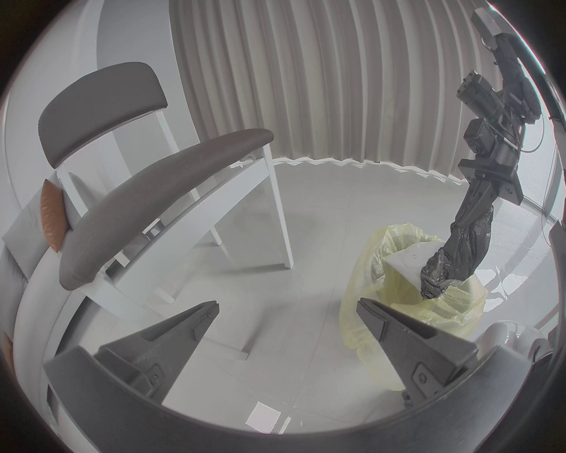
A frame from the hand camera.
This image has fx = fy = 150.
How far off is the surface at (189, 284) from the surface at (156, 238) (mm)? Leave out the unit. 536
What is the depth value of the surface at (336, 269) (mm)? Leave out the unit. 529
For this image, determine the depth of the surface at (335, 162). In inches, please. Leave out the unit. 52.1
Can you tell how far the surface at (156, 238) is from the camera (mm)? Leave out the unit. 139
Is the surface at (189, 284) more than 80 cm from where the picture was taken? No
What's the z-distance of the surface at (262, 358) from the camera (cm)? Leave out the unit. 33.8
